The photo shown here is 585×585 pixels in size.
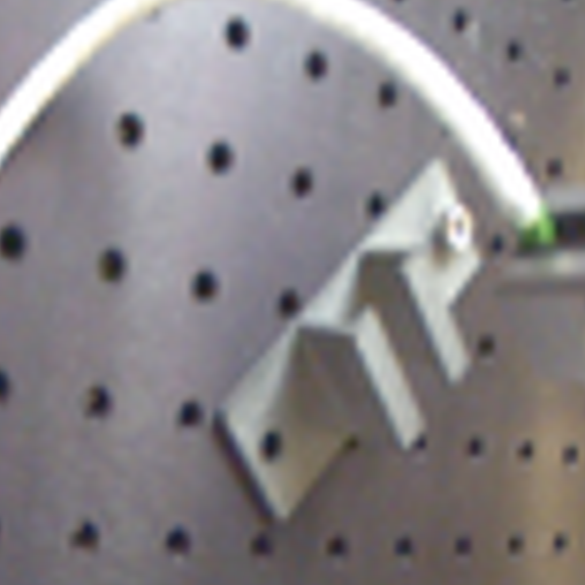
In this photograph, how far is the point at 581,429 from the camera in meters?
0.281

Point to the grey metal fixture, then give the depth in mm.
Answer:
(353, 376), 202 mm

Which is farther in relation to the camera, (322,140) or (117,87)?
(322,140)

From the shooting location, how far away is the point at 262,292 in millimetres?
209

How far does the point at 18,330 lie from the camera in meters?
0.177

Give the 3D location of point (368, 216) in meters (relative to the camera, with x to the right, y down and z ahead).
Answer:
(0.022, -0.016, 0.227)

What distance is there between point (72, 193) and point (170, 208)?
25 mm

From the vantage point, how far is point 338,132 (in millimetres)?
220

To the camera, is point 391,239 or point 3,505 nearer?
point 3,505

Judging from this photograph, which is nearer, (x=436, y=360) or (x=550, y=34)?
(x=436, y=360)

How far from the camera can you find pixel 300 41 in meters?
0.212

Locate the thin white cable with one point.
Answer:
[110,18]

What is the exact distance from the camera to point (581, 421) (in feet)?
0.921

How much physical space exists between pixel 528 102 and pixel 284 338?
0.111 metres

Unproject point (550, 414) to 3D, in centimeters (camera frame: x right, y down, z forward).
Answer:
(9.1, 3.3, 27.1)

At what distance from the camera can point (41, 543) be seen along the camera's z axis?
18.1 centimetres

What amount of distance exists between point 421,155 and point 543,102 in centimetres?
5.8

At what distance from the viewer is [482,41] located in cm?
24.7

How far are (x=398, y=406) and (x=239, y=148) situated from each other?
6.4 centimetres
